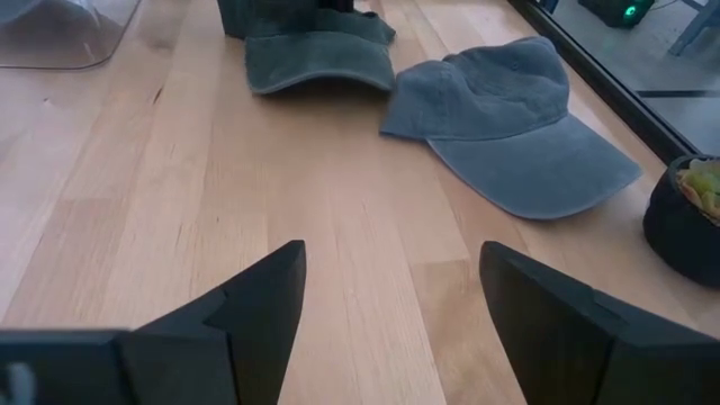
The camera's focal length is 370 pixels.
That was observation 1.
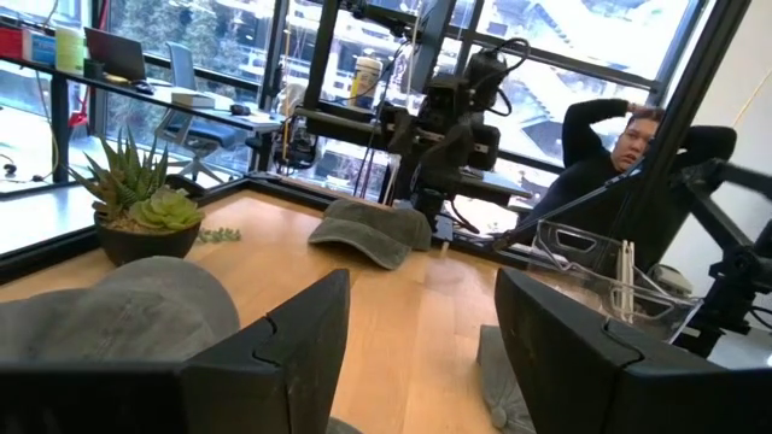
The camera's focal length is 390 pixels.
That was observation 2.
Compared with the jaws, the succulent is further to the left in the image.
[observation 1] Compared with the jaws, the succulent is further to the right in the image.
